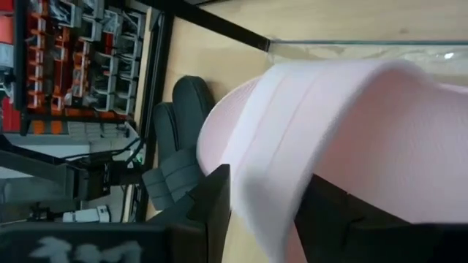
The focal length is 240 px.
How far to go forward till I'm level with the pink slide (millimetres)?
22mm
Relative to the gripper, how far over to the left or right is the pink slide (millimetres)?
Right 75mm
